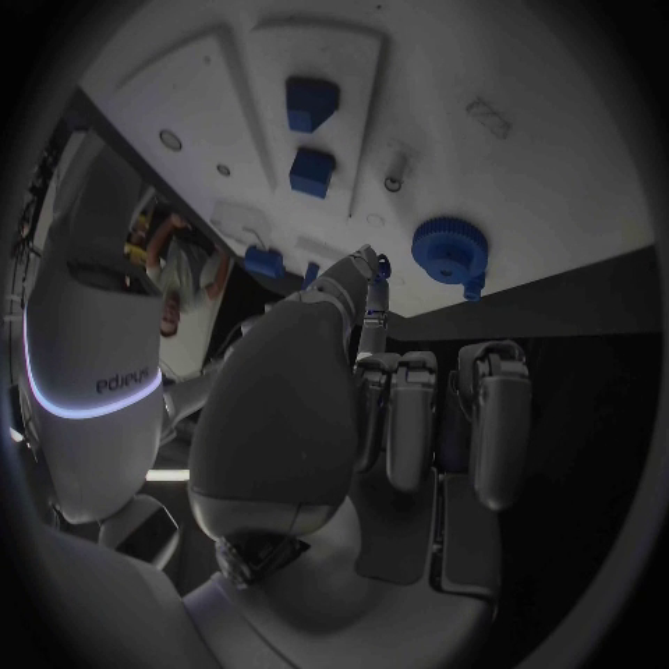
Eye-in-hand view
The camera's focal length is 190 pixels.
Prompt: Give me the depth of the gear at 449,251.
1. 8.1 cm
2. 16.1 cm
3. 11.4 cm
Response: 3.

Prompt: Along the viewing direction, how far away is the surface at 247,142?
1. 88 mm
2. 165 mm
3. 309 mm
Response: 1.

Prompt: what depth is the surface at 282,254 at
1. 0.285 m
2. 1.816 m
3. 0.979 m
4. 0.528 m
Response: 1.

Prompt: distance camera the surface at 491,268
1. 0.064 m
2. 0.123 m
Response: 2.

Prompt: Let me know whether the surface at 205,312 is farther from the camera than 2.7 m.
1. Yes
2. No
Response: 2.

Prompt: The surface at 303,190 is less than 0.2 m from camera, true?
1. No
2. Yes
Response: 2.

